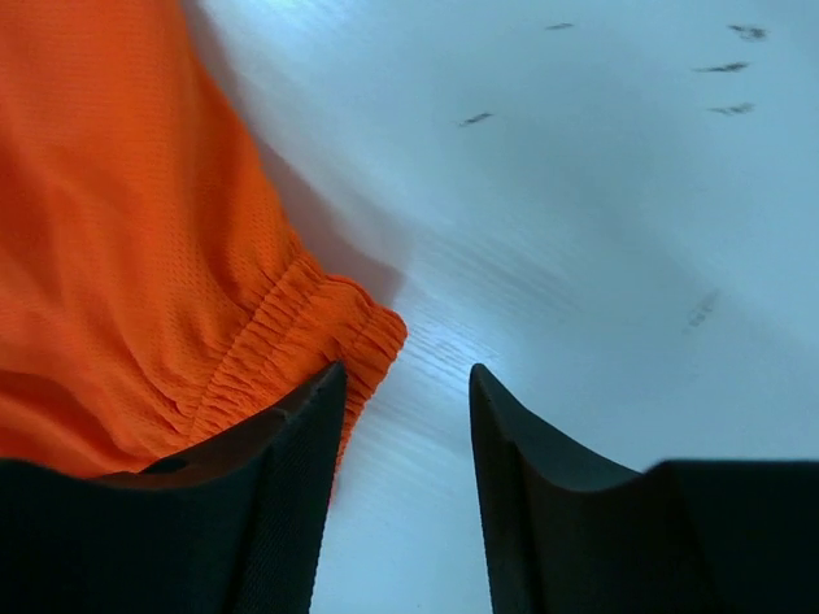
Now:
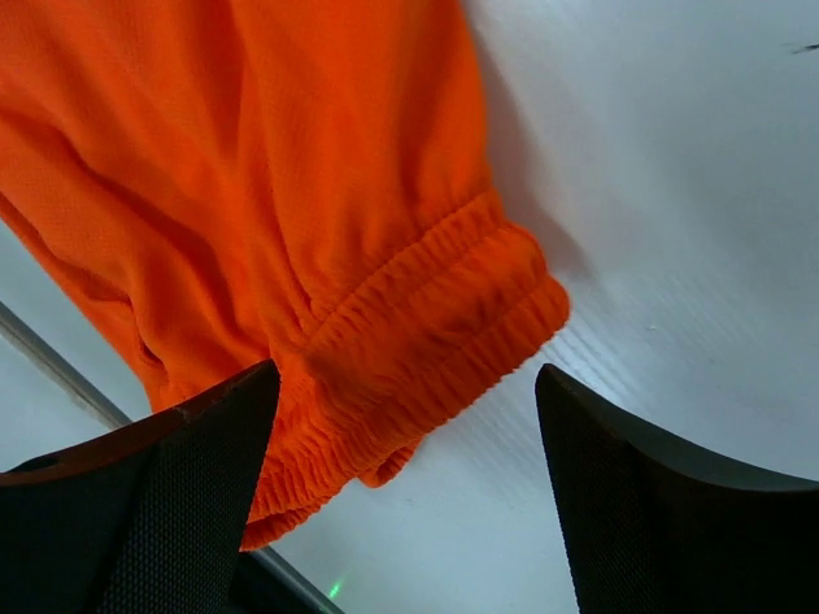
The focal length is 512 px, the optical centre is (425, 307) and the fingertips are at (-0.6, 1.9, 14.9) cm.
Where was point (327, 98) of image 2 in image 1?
[129, 223]
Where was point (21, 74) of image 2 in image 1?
out of view
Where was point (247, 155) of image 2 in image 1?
[72, 293]
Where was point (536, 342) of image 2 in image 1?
[383, 369]
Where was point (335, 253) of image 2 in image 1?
[183, 355]
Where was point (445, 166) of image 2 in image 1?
[252, 251]
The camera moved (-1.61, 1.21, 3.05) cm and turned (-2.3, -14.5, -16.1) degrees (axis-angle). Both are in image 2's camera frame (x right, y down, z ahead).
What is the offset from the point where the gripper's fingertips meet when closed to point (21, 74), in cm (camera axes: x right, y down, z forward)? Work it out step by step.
In image 1: out of view, so can't triangulate
Depth by eye ≈ 18.4 cm
Right of the camera ≈ -14.7 cm
Down from the camera ≈ -8.5 cm
Offset = (right, down, depth) - fingertips = (-14.7, -8.5, 18.4) - (-0.6, 1.9, 14.9) = (-14.1, -10.4, 3.5) cm
Would the fingertips close on that exact spot? no
